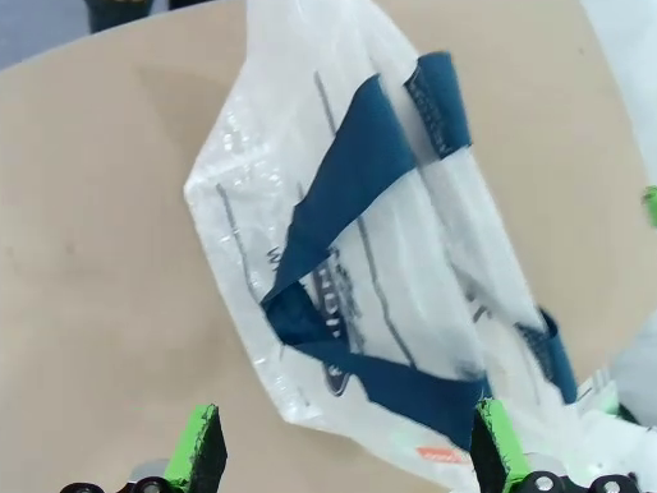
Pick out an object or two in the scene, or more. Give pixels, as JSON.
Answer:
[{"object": "bag", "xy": [362, 281]}]

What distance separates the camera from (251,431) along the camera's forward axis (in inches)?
15.57

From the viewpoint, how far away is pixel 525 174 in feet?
1.916

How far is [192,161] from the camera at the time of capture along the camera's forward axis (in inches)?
15.93

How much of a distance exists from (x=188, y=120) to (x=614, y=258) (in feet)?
2.186

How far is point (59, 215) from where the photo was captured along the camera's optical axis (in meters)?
0.350

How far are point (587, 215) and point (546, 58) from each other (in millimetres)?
258

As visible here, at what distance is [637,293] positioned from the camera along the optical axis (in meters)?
0.693

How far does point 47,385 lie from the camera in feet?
1.067

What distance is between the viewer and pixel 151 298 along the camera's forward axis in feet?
1.232

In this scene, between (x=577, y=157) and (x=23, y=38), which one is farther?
(x=23, y=38)

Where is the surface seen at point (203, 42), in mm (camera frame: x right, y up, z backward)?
(-124, 204, -421)

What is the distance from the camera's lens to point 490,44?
58.9 centimetres

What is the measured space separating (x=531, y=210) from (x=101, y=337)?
53.3cm

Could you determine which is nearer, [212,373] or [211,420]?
[211,420]

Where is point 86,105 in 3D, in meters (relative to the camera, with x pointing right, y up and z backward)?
(-0.219, 0.130, -0.368)

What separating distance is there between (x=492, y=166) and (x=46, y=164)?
49.6 cm

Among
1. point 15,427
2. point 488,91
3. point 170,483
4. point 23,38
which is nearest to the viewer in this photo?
point 170,483
